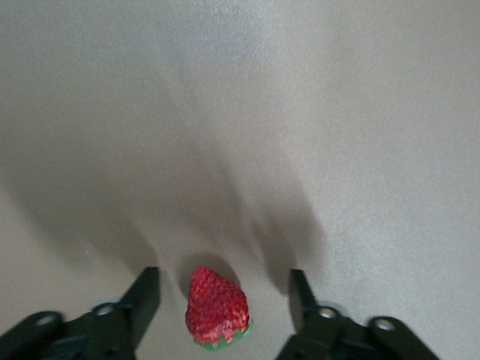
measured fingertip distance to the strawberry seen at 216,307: 3 centimetres
